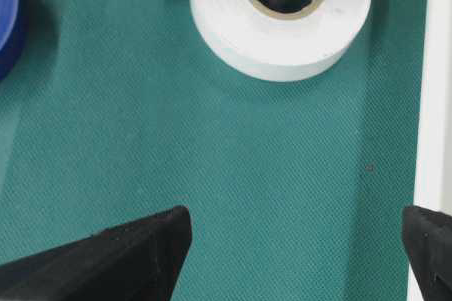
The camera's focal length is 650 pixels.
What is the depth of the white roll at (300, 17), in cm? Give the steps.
Actual span: about 7.2 cm
Opposite edges: (193, 17), (366, 17)
Span in pixels = 366 - 193 = 173 px
Depth = focal length * actual span / span in pixels = 650 * 7.2 / 173 = 27.1 cm
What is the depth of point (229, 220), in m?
0.264
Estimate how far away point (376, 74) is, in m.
0.288
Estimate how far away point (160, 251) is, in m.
0.134
